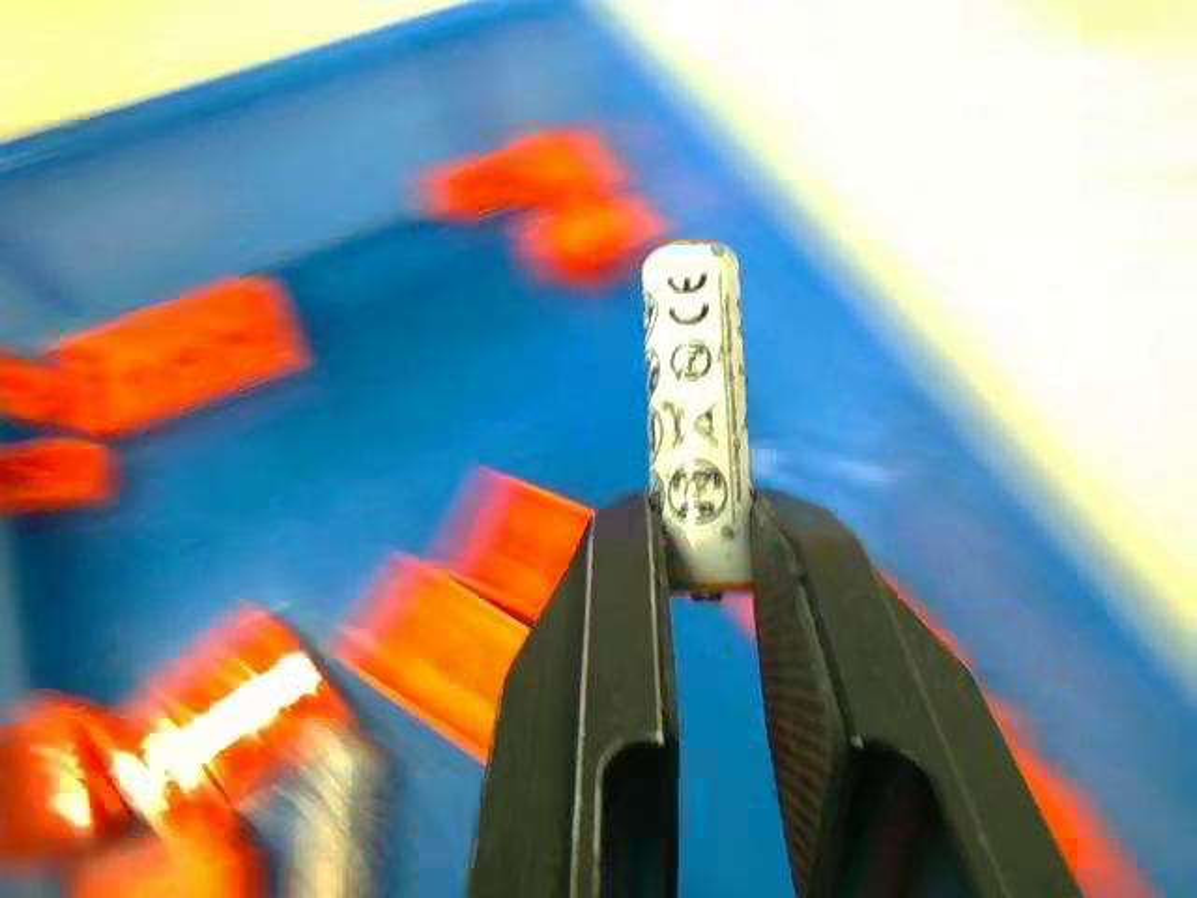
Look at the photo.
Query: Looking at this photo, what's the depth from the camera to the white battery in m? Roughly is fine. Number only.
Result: 0.10
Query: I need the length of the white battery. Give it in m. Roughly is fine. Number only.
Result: 0.05
